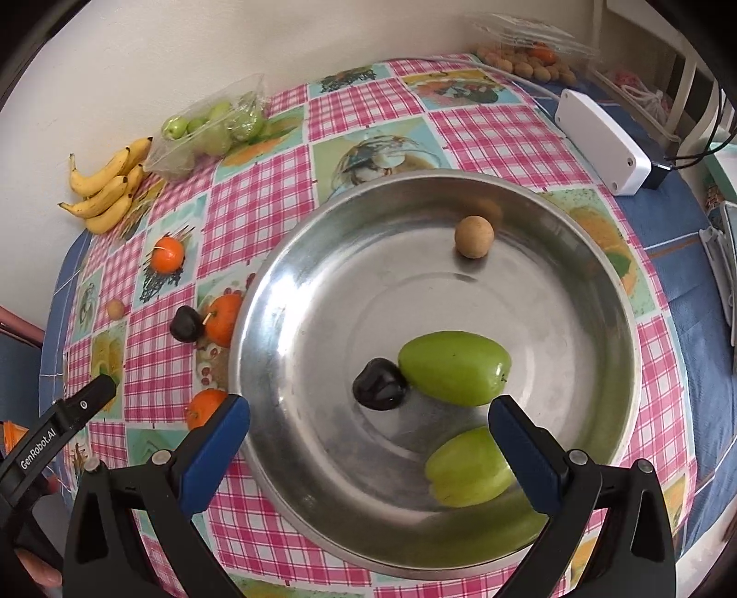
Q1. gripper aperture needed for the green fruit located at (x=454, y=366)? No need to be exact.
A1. 34 millimetres

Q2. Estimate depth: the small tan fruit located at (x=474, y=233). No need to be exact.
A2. 153 millimetres

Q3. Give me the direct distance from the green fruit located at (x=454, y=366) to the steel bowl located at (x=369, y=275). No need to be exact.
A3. 86 millimetres

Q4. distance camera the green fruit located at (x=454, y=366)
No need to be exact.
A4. 123 millimetres

